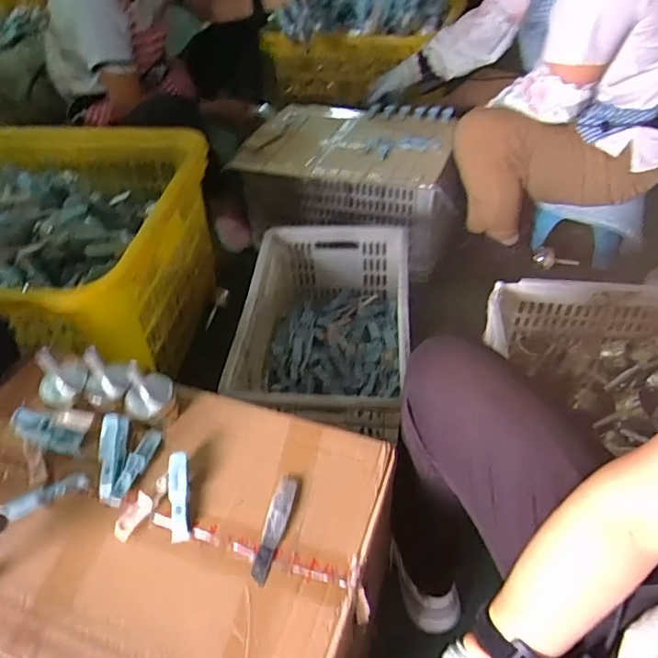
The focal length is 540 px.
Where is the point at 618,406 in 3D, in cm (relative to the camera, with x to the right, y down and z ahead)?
(49.9, 13.4, 92.5)

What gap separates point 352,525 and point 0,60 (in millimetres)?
1918

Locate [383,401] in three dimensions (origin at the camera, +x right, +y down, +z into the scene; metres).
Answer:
(0.084, 0.111, 0.828)

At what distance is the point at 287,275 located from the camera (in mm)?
1191

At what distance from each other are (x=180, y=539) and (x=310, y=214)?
972 mm

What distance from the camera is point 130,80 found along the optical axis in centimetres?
137.2

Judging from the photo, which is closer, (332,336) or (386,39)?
(332,336)

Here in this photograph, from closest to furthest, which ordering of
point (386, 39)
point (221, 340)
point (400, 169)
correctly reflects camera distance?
point (400, 169), point (221, 340), point (386, 39)

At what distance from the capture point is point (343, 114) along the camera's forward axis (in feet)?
4.961

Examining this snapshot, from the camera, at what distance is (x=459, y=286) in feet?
4.745

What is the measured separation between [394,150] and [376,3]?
571 mm

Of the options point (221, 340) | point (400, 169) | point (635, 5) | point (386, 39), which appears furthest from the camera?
point (386, 39)

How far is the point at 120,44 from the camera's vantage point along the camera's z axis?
1.405 metres

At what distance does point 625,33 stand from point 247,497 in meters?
1.012

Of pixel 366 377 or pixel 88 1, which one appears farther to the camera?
pixel 88 1

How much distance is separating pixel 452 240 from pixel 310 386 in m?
0.572

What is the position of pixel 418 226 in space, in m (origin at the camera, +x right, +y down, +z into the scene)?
(0.218, -0.249, 1.305)

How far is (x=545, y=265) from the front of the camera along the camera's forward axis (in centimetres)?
138.3

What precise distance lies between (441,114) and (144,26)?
837 millimetres

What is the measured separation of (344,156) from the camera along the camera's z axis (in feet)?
4.241

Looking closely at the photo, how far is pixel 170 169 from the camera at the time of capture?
1293mm

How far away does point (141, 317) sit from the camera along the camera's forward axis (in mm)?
998

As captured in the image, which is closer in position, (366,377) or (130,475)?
(130,475)
